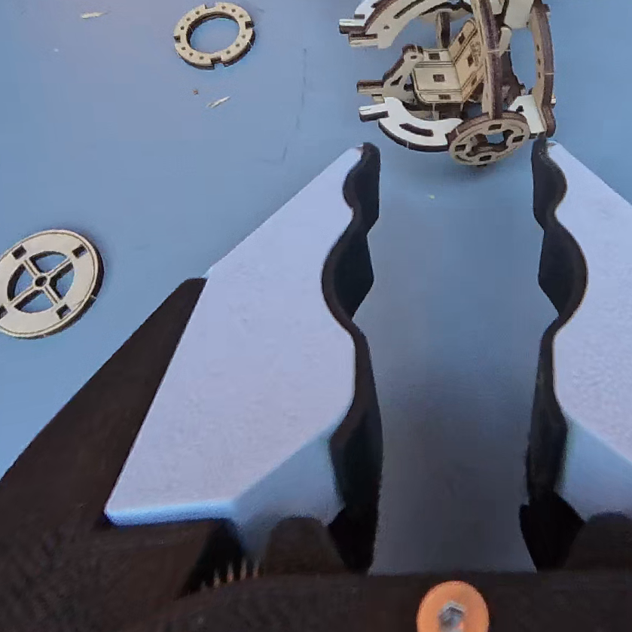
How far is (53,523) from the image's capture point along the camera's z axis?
0.244 ft

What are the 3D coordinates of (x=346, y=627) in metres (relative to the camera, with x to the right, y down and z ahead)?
(0.004, 0.025, 0.056)

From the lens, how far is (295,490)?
0.074 m

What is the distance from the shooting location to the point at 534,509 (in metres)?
0.142

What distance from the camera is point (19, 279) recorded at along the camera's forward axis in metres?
0.192

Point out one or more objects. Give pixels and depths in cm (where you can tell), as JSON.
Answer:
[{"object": "spoked disc", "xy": [42, 283], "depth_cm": 18.9}, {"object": "toothed ring", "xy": [214, 34]}, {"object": "half-built wooden model", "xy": [468, 63], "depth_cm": 14.3}]

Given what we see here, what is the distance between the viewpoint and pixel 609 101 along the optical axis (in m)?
0.162

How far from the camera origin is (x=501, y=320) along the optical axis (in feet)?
0.509

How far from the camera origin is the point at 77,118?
205 millimetres

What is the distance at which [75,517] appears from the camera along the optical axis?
74 millimetres
